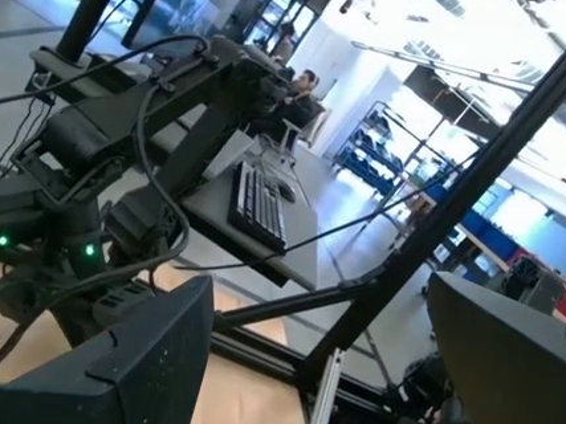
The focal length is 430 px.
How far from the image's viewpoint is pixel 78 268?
0.42 metres

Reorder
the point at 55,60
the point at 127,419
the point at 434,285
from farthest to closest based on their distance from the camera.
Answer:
1. the point at 55,60
2. the point at 434,285
3. the point at 127,419

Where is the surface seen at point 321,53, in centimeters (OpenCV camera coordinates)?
(45.3, -187.1, 507.5)

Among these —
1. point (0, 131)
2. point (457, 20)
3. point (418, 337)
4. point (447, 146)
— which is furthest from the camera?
point (447, 146)

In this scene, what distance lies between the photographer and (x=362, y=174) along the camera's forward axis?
514.1 centimetres

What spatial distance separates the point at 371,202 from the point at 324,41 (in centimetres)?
196.9

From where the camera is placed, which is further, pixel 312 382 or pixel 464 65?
pixel 464 65

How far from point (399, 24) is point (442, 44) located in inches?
22.12

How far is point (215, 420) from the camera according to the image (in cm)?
56.5

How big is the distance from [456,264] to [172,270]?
4.09 metres

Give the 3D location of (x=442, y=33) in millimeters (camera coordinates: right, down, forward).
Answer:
(1767, -1981, 4771)

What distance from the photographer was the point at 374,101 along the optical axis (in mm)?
5110

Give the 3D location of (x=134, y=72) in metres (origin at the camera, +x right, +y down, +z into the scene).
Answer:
(-0.337, -0.317, 0.967)

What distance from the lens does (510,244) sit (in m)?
3.84

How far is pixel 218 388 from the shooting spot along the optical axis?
0.62 meters

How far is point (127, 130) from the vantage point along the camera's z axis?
39.7 cm

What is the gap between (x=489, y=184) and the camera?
2.018 ft

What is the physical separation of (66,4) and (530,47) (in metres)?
5.21

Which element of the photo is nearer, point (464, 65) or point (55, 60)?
point (55, 60)

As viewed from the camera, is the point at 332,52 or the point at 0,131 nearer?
the point at 0,131

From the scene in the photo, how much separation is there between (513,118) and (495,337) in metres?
0.61

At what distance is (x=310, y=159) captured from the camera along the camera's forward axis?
5.15 m

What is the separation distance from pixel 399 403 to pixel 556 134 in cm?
473.7
